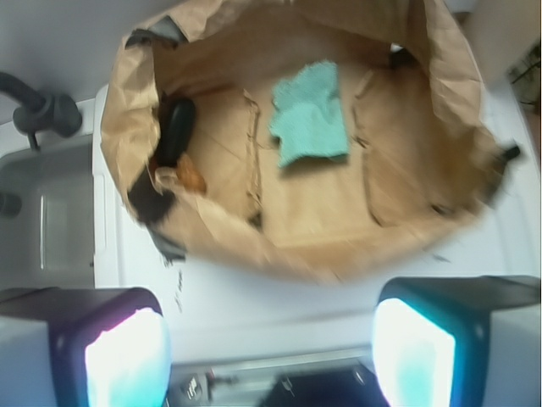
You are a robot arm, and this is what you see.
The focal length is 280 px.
> In a list sorted by decreasing x-coordinate, would an object exactly at the image centre come before or after the dark faucet?
before
> Dragging the dark faucet to the left in the image: away from the centre or toward the centre?
away from the centre
